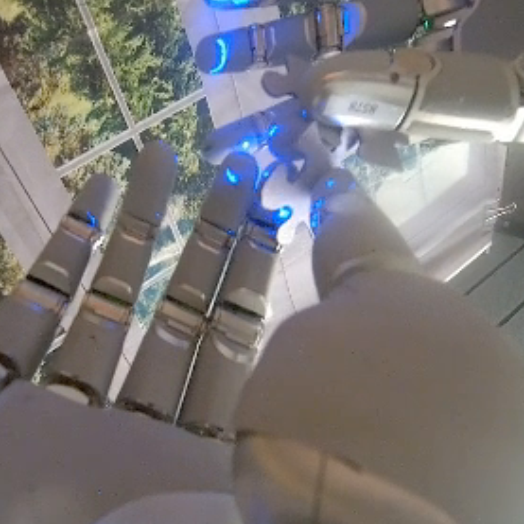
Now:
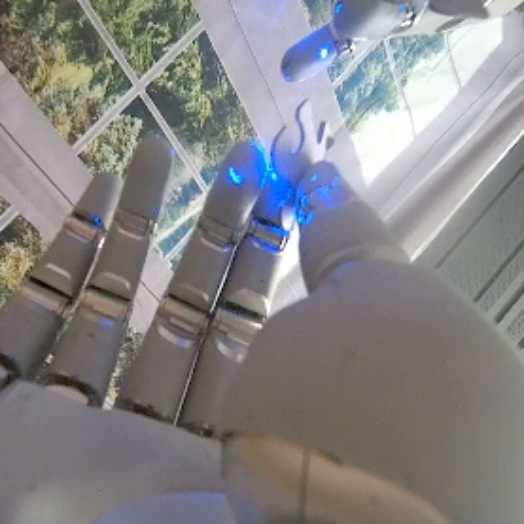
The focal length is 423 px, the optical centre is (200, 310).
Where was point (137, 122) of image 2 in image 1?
[125, 161]
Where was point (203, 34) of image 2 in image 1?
[203, 100]
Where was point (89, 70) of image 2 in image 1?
[89, 104]
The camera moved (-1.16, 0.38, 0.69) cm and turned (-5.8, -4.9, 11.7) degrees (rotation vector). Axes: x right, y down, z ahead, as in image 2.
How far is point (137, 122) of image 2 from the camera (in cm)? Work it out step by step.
Match in image 1: (125, 161)
Lens distortion: small, but non-square pixels can throw off triangulation
Estimated depth ≈ 56.2 cm
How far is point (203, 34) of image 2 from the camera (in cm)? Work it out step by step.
Match in image 1: (203, 100)
Lens distortion: small, but non-square pixels can throw off triangulation
Estimated depth ≈ 56.2 cm
